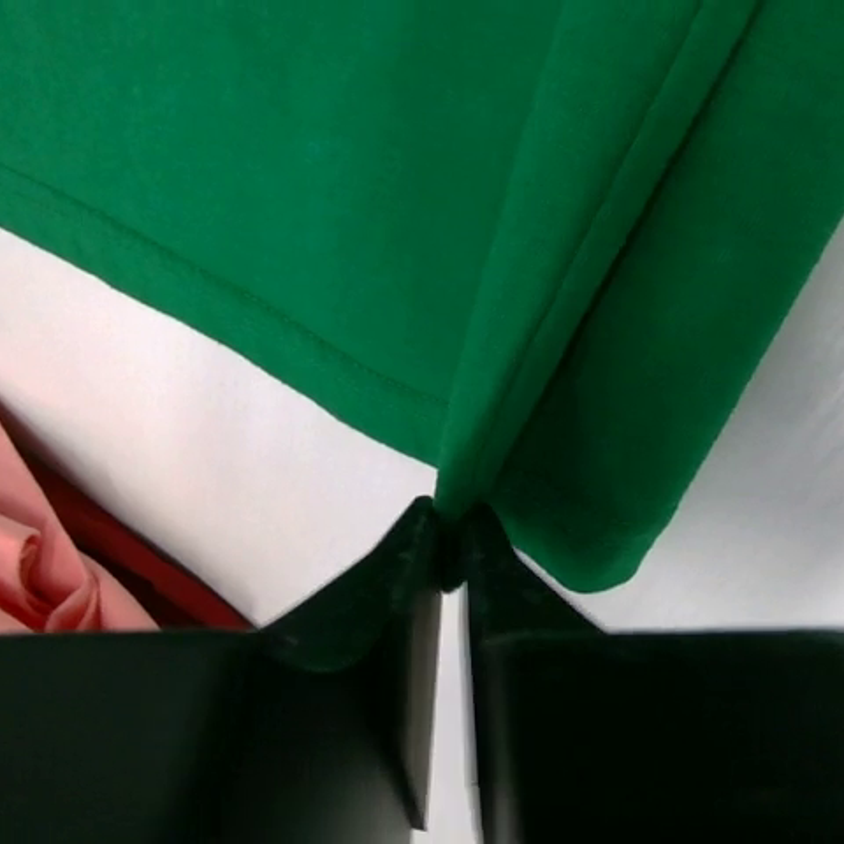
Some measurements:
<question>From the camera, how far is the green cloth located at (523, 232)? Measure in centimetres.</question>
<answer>Around 12 cm</answer>
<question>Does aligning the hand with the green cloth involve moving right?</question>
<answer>Yep</answer>
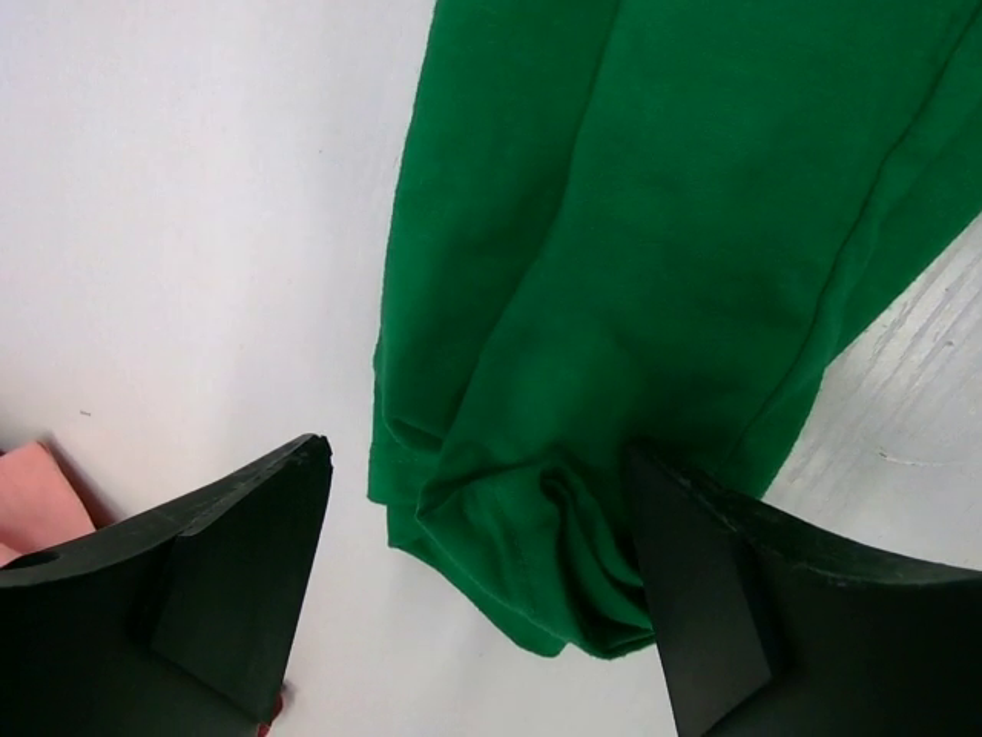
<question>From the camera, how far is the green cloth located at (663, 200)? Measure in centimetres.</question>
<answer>Around 12 cm</answer>
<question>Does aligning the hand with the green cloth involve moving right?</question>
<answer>Yep</answer>
